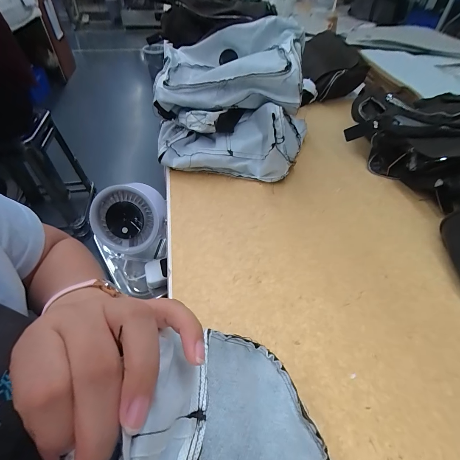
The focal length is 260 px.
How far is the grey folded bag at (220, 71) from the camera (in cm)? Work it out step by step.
Endpoints: (154, 80), (302, 79)
True size ≈ 27.7 cm
Size in the image = √((302 - 154)² + (80 - 79)²) = 148 px
Depth = focal length · true size / size in the image = 260 · 27.7 / 148 = 48.7 cm
